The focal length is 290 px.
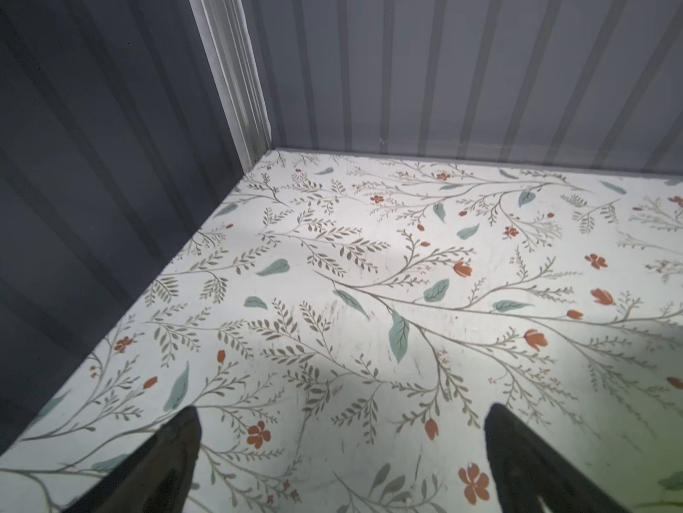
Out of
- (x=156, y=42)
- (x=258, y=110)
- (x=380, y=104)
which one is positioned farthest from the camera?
(x=258, y=110)

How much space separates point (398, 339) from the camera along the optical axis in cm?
21.7

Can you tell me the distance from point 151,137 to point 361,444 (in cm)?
34.5

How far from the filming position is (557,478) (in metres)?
0.065

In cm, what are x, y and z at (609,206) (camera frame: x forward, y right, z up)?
(29.9, 28.0, 4.8)

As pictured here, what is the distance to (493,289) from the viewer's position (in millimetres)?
241

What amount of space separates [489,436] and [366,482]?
0.329ft

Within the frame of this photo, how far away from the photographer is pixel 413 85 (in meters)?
0.375

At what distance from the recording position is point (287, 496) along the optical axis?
15.9cm

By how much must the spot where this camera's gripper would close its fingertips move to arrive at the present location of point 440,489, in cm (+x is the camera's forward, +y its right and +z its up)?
(6.2, 5.5, -6.7)

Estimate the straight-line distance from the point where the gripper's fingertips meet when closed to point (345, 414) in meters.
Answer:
0.101

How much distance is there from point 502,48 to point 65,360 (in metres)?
0.534

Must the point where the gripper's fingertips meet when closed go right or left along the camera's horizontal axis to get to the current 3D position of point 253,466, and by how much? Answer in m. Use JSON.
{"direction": "left", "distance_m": 0.051}

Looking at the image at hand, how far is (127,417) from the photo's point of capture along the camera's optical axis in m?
0.192

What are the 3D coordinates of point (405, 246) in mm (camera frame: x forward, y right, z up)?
(281, 62, 9)

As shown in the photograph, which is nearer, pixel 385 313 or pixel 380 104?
pixel 385 313

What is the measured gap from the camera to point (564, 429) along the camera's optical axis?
0.171 m

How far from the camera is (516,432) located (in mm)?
78

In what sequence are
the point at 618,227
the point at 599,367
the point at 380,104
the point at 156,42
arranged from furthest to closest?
the point at 380,104 > the point at 156,42 > the point at 618,227 > the point at 599,367

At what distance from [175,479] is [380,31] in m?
0.420

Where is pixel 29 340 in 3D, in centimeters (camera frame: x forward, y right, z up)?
(23.2, -25.1, -6.3)

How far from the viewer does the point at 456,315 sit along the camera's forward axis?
227 millimetres

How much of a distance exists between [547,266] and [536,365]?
0.317 ft

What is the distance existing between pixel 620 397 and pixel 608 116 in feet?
1.052

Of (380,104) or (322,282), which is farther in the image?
(380,104)

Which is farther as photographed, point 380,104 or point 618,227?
point 380,104

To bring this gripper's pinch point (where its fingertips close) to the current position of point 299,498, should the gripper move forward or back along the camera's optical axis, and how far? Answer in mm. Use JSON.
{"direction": "forward", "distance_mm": 64}
